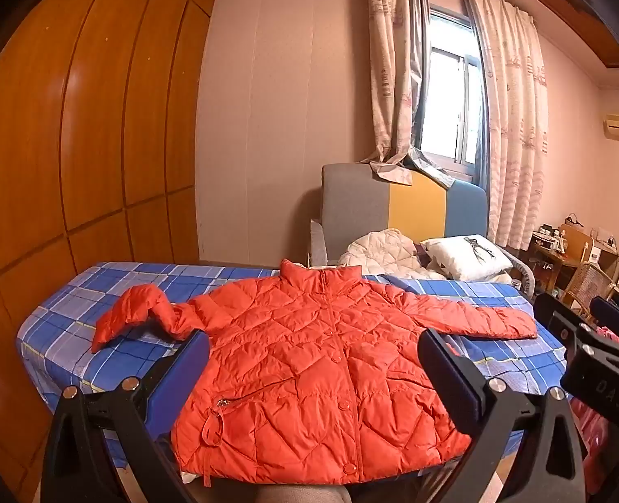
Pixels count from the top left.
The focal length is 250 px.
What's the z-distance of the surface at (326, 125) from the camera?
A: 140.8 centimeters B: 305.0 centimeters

A: 140.8 centimeters

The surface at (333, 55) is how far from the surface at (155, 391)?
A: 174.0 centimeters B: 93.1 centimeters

A: 174.0 centimeters

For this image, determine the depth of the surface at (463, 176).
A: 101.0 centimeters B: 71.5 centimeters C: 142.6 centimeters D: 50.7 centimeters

C: 142.6 centimeters

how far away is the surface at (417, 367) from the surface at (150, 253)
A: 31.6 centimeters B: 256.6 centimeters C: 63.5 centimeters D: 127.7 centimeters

D: 127.7 centimeters

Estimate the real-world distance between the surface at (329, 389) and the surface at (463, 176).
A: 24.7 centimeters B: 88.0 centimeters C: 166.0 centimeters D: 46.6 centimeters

C: 166.0 centimeters

